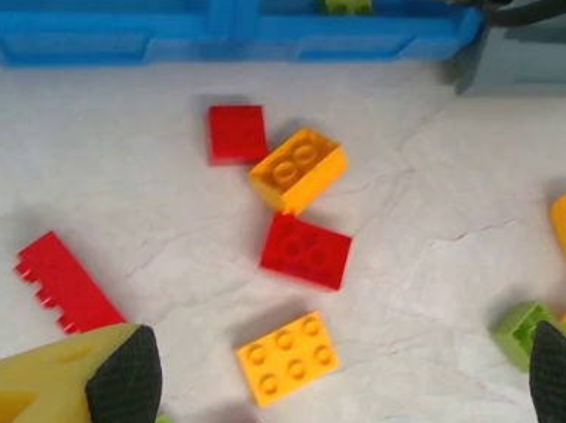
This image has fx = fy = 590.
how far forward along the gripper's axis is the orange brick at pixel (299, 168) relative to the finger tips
22.6 cm

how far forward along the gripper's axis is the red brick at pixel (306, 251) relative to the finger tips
19.4 cm

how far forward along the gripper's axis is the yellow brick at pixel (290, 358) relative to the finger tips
15.5 cm

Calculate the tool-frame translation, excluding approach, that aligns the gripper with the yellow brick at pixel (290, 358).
left 2.7 cm; down 16.8 cm

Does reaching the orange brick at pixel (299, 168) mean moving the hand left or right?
left

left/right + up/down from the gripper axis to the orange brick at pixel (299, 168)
left 2.4 cm; down 9.3 cm

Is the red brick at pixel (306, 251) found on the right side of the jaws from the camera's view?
nope

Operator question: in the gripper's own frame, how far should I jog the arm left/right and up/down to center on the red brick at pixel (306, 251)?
left 1.9 cm; down 12.8 cm

